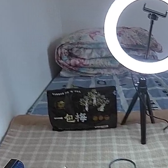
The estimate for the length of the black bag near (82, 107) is 0.237 m.
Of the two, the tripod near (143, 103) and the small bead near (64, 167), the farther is the tripod.
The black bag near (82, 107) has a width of 0.145 m.
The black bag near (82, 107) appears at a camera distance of 0.639 m.
